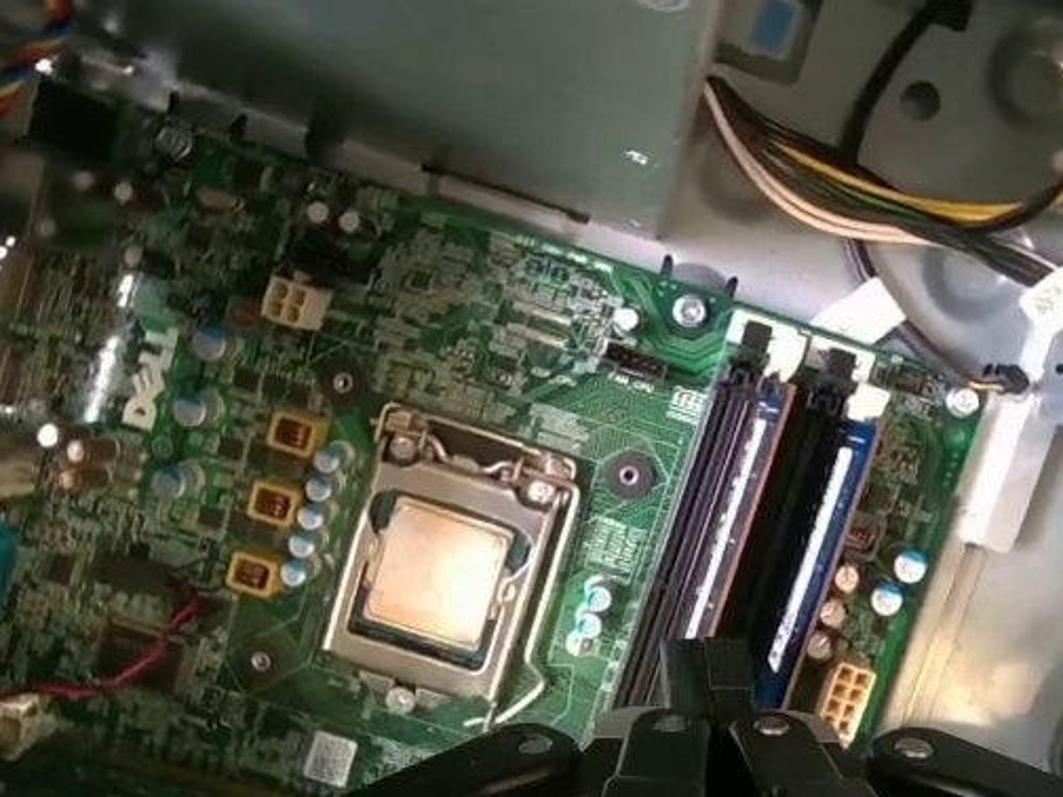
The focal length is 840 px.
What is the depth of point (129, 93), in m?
0.201
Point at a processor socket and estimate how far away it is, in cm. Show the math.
Position in the image: (471, 509)
Endpoints: (414, 686), (488, 433)
Size in pixels = √((488 − 414)² + (686 − 433)²) = 264 px
True size ≈ 6.7 cm
Distance = focal length × true size / size in pixels = 840 × 6.7 / 264 = 21.3 cm
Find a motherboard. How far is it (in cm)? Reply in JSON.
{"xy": [395, 471], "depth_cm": 20.5}
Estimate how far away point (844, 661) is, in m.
0.205
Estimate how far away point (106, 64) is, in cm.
19.6
